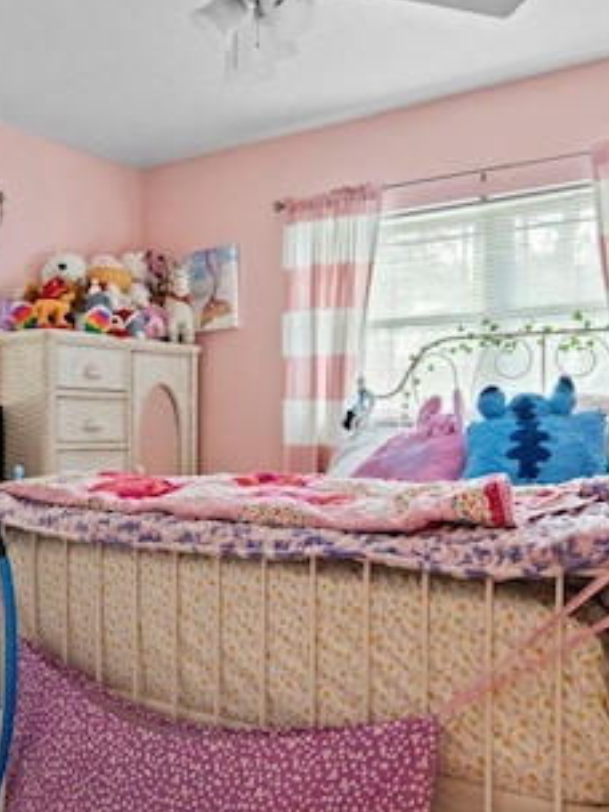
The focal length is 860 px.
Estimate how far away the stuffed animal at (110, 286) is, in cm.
423.4
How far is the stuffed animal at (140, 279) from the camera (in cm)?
449.2
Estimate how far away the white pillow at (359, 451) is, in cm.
342.3
